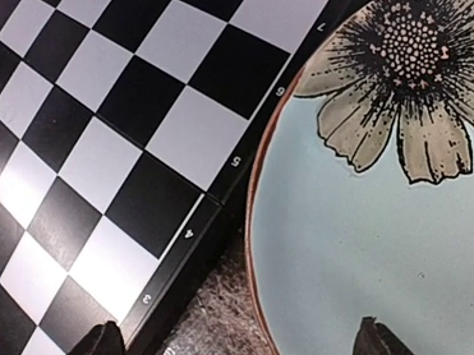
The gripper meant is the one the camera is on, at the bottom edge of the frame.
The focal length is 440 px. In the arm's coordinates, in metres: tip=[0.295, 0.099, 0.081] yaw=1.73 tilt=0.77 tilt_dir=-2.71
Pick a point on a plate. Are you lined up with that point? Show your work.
Plate: at (455, 175)
Spot straight below the gripper: (277, 317)
Error right in the picture ≈ 0.066 m
Error up in the picture ≈ 0.048 m
Picture right, in the arm's axes = (cos(yaw), sin(yaw)) = (cos(1.73), sin(1.73)) = (-0.159, 0.987)
Picture up, in the arm's axes = (-sin(yaw), cos(yaw)) = (-0.987, -0.159)
Move = error right × picture right + error up × picture up = 0.066 × (-0.159, 0.987) + 0.048 × (-0.987, -0.159) = (-0.058, 0.058) m
Goal = tip + move = (0.295, 0.099) + (-0.058, 0.058) = (0.237, 0.157) m
Distance to move = √((-0.058)² + 0.058²) = 0.082 m
Lined up (within 0.02 m)? 0.082 ≥ 0.02, so no
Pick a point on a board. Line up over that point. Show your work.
Board: at (88, 81)
Spot straight below the gripper: (277, 317)
Error right in the picture ≈ -0.087 m
Error up in the picture ≈ 0.099 m
Picture right, in the arm's axes = (cos(yaw), sin(yaw)) = (cos(1.73), sin(1.73)) = (-0.159, 0.987)
Picture up, in the arm's axes = (-sin(yaw), cos(yaw)) = (-0.987, -0.159)
Move = error right × picture right + error up × picture up = -0.087 × (-0.159, 0.987) + 0.099 × (-0.987, -0.159) = (-0.084, -0.102) m
Goal = tip + move = (0.295, 0.099) + (-0.084, -0.102) = (0.211, -0.003) m
Distance to move = √((-0.084)² + (-0.102)²) = 0.132 m
Already lined up (within 0.02 m)? 0.132 ≥ 0.02, so no
